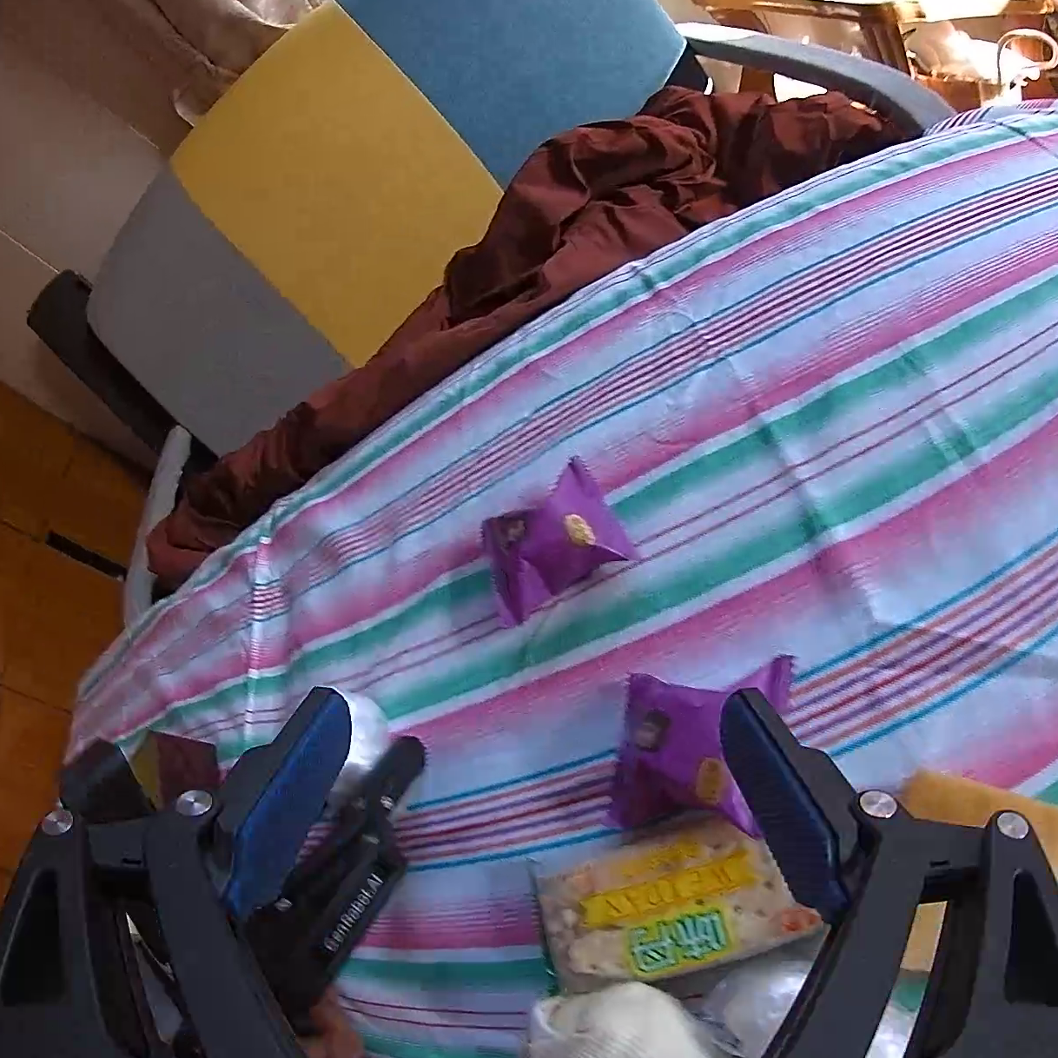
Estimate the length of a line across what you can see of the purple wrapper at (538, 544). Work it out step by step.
Real size ≈ 5.7 cm
Opposite edges: (491, 572), (607, 505)
Size in pixels = √((607 - 491)² + (572 - 505)²) = 134 px
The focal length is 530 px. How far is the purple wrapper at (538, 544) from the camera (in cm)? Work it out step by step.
Depth = focal length × real size / size in pixels = 530 × 5.7 / 134 = 22.5 cm
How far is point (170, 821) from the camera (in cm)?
6.2
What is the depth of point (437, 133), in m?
0.58
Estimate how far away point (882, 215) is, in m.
0.21
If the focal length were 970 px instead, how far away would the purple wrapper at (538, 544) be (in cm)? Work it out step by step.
Depth = focal length × real size / size in pixels = 970 × 5.7 / 134 = 41.3 cm
